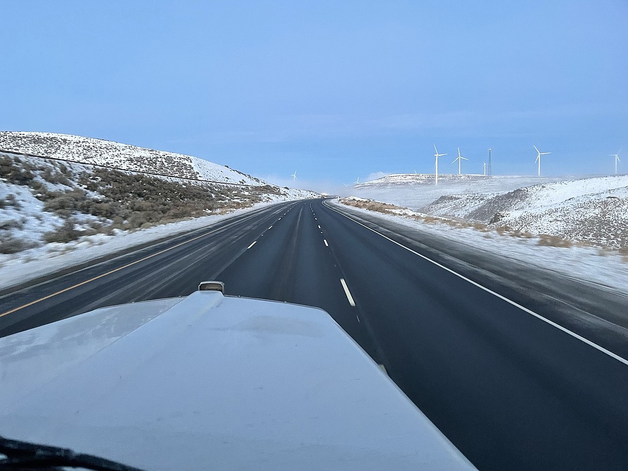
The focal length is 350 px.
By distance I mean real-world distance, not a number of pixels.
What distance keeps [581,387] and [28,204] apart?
25.2 m

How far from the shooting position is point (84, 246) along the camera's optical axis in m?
15.3

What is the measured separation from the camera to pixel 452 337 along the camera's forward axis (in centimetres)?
511

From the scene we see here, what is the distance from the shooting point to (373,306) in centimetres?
661

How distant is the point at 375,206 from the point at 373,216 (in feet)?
51.1

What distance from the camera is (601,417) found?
323cm

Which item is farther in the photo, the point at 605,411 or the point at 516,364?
the point at 516,364

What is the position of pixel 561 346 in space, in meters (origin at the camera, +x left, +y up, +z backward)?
(-3.42, -1.53, -4.83)

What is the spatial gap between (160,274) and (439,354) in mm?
7722

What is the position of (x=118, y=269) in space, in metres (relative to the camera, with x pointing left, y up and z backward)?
(5.82, -1.03, -10.38)

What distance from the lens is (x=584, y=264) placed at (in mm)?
10975

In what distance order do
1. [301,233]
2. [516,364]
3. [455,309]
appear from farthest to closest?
[301,233], [455,309], [516,364]

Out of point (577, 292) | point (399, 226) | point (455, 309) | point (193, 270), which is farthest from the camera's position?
point (399, 226)

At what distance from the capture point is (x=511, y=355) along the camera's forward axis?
452 centimetres

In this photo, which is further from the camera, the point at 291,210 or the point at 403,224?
the point at 291,210

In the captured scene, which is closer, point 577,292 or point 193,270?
point 577,292

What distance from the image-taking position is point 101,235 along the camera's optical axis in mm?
18351

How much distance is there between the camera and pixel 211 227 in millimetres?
23307

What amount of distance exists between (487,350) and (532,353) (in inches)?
22.5

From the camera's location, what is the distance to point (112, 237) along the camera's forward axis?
18226 mm

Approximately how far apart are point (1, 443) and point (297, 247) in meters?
12.9

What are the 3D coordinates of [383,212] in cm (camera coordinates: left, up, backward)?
(-822, 268, -4129)

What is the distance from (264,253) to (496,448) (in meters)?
10.6
